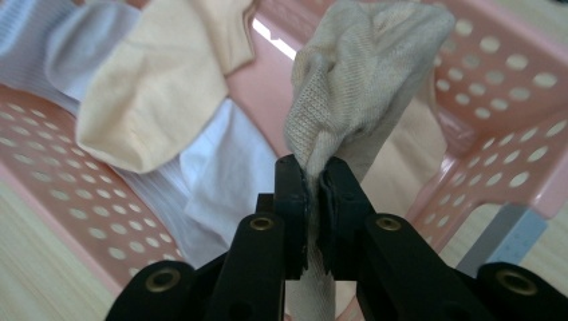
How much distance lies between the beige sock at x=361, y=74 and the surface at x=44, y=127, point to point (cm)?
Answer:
About 21.8 centimetres.
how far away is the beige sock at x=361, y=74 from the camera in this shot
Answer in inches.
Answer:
About 3.5 inches.
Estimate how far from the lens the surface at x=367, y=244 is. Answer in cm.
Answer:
About 6.6 centimetres.
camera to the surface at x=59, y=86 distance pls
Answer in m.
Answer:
About 0.206 metres.
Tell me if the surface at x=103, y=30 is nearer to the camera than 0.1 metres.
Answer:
No.
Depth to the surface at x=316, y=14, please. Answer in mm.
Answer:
About 218 millimetres.
